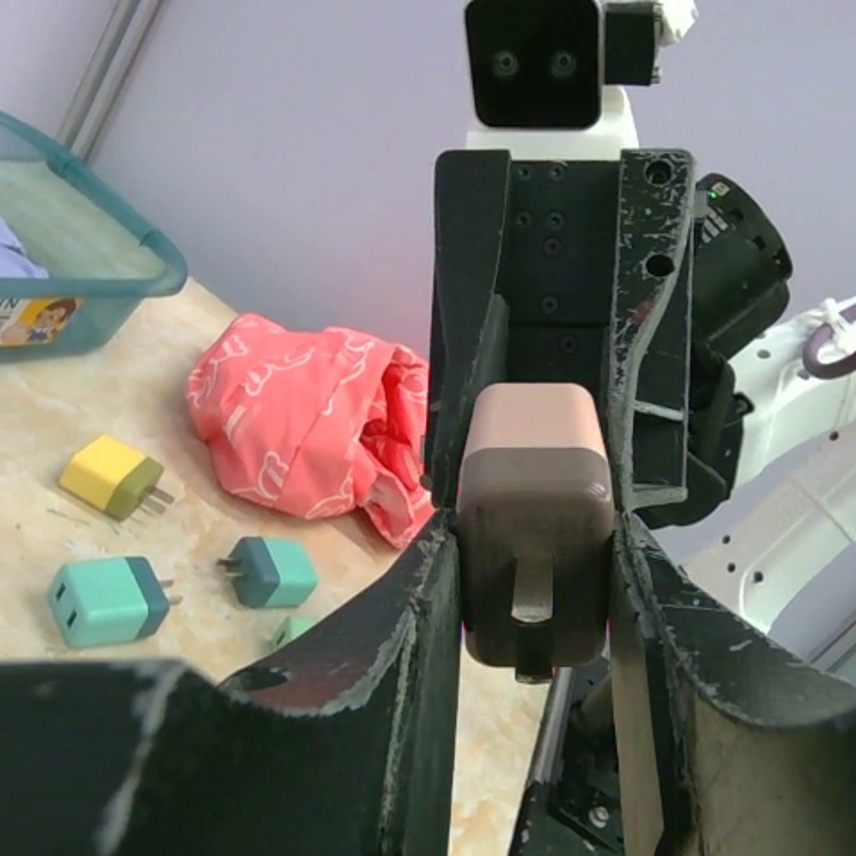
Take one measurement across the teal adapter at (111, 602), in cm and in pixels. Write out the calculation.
Real size ~ 4.5 cm
Edge pixels: (106, 558), (116, 643)
Size in the image = sqrt((116 - 106)**2 + (643 - 558)**2) = 86 px
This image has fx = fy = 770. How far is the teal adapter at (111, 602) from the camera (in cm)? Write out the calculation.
Distance = focal length * real size / size in the image = 770 * 4.5 / 86 = 40.3 cm
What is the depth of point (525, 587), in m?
0.131
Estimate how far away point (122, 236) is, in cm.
62.6
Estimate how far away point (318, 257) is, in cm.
85.4
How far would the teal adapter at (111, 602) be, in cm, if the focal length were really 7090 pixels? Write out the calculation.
Distance = focal length * real size / size in the image = 7090 * 4.5 / 86 = 371.0 cm
